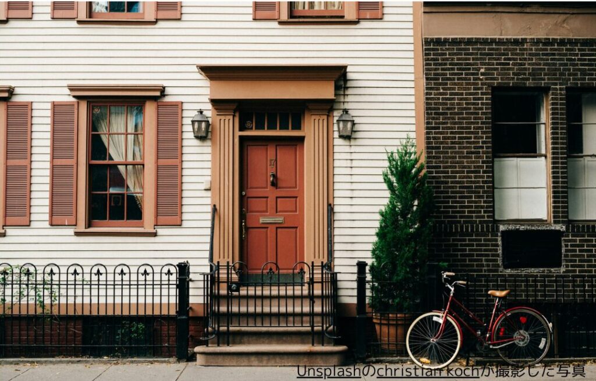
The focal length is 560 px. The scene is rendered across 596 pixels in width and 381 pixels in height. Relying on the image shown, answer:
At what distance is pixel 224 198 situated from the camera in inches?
330

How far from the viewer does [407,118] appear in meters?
8.49

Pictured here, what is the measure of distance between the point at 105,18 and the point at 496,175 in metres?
6.42

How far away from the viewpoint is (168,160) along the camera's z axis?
331 inches

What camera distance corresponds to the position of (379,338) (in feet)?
25.5

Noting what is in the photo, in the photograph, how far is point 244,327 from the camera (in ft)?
24.3

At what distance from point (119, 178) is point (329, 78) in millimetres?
3535

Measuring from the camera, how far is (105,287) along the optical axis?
820 centimetres

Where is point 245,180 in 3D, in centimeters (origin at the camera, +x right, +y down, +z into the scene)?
(-80, -16, 860)

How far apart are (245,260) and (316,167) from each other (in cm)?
177

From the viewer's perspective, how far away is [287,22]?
8.51 meters

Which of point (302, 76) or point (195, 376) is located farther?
point (302, 76)

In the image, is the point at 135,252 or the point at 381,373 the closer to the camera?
the point at 381,373

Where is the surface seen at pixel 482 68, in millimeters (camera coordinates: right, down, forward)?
(2773, -1831, 8445)

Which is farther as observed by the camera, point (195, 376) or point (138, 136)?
point (138, 136)

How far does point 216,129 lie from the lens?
333 inches

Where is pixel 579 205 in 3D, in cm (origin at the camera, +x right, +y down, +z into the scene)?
(429, 23, 856)

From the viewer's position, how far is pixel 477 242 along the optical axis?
8.29m

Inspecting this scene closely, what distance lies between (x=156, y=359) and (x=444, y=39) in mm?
6199

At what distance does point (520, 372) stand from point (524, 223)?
2.32 metres

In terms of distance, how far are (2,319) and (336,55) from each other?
6317 millimetres
